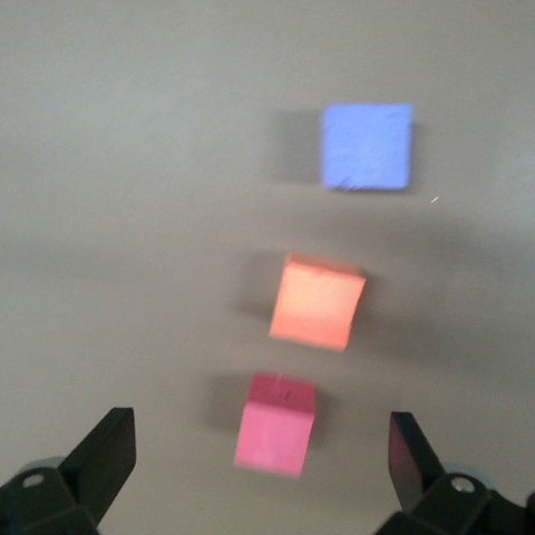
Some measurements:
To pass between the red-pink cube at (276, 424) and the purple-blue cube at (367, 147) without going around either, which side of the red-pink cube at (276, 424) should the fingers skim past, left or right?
right
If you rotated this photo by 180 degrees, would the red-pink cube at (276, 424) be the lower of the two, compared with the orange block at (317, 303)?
no
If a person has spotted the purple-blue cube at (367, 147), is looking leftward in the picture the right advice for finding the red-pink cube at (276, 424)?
yes
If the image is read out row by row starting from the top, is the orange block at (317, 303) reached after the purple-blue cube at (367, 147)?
yes
